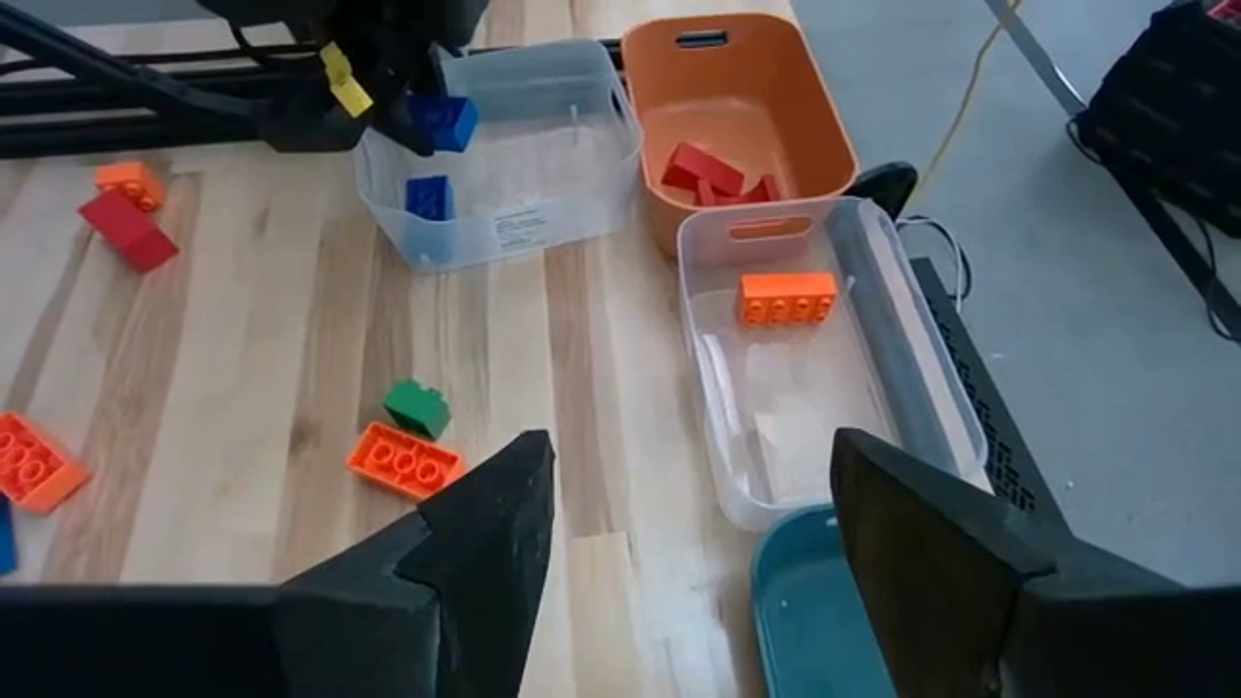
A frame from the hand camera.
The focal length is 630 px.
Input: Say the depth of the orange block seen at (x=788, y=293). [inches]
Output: Around 17.1 inches.
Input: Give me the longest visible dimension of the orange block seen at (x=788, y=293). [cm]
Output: Around 6.6 centimetres.
